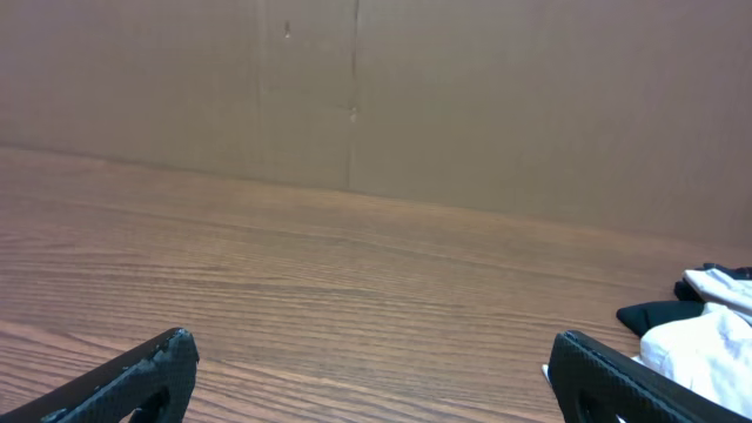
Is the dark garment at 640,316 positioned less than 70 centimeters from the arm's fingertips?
yes
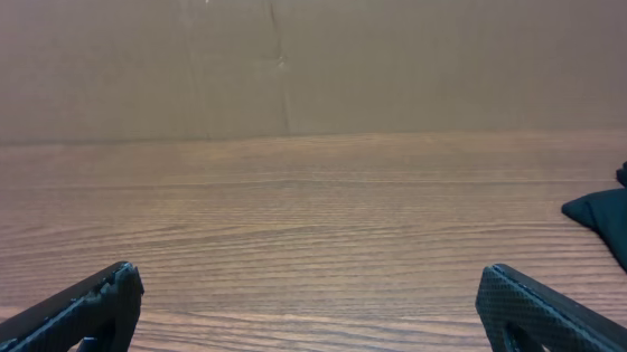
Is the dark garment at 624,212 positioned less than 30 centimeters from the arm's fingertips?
no
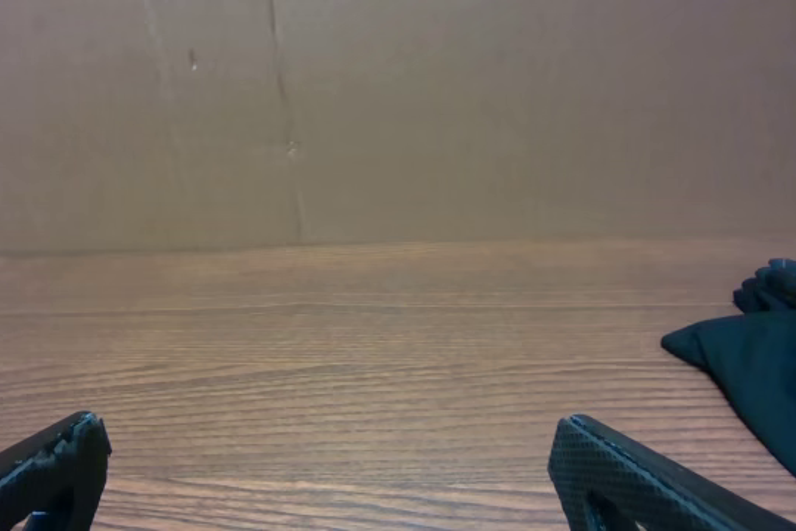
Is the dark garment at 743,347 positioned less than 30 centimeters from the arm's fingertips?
no
